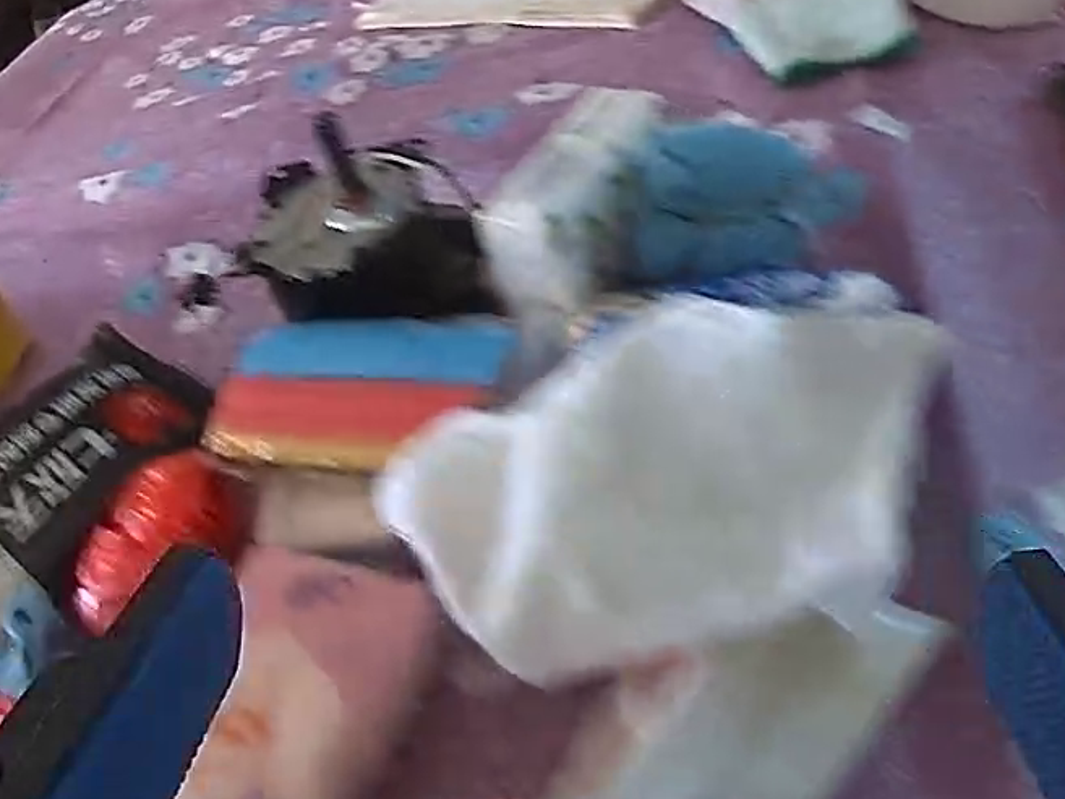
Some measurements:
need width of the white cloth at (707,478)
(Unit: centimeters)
Probably around 6 centimeters.
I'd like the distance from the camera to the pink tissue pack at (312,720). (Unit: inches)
The depth is 8 inches.
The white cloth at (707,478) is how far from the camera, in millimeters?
183 millimeters or so.
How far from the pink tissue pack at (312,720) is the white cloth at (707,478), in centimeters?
Around 10 centimeters.
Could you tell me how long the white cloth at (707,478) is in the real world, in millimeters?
Looks like 107 millimeters.
